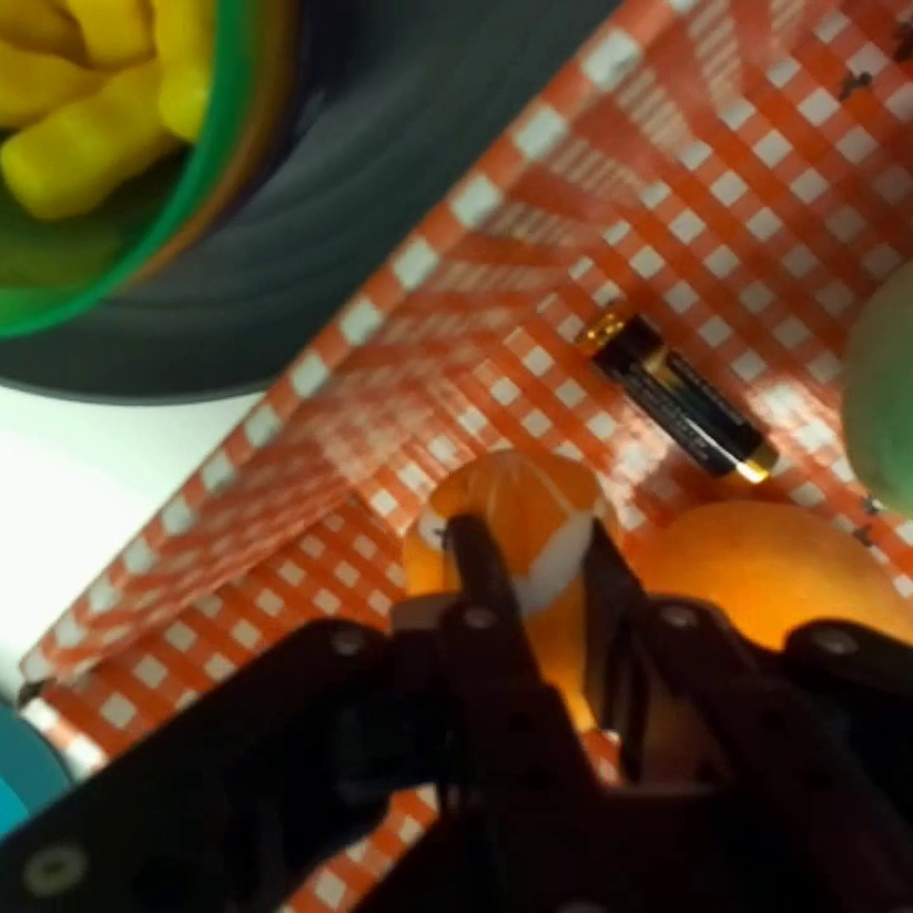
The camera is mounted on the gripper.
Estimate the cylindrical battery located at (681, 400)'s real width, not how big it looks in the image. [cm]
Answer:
Probably around 1.4 centimeters.
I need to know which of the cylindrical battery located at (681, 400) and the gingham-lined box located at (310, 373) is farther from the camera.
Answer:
The cylindrical battery is the farther one.
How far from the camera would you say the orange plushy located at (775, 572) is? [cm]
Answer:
I'd say 17.6 centimeters.
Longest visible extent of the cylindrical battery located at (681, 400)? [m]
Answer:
Probably 0.050 meters.
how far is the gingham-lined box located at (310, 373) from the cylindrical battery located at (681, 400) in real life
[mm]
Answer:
About 110 millimeters, straight-line.
